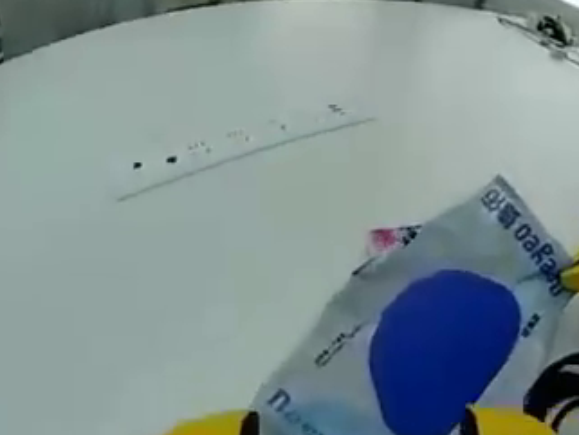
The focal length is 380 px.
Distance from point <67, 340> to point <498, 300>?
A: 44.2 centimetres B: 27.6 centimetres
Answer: B
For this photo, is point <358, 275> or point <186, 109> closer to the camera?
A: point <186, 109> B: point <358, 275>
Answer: B
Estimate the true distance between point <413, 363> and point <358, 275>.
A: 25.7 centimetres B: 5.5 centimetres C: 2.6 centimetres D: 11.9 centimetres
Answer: B
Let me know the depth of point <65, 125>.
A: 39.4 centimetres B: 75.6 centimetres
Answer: A
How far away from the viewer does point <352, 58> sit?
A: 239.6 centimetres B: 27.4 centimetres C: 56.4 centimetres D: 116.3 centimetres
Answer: C
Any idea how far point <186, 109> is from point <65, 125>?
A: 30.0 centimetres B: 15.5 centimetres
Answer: B
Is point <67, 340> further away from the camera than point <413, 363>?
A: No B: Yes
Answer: B
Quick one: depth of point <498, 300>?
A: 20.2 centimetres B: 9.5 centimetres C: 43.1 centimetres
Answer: A
